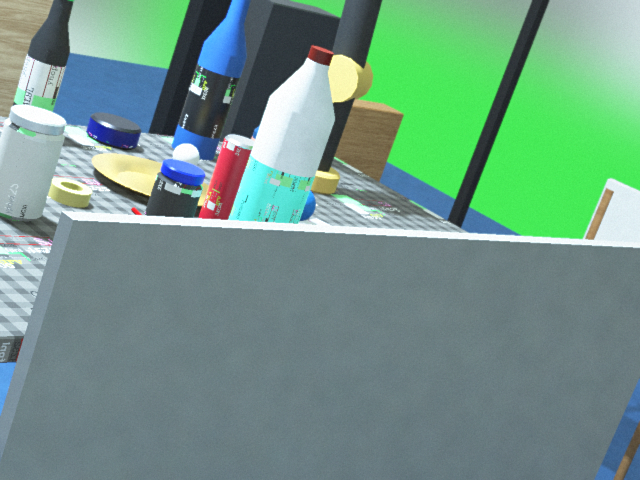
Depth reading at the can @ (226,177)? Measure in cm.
182 centimetres.
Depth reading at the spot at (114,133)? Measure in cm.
208 centimetres.
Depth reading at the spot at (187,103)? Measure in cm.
220 centimetres.
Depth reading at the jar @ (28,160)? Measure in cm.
158 centimetres.
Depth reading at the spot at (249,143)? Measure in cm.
183 centimetres.
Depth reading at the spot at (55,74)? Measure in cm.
197 centimetres.
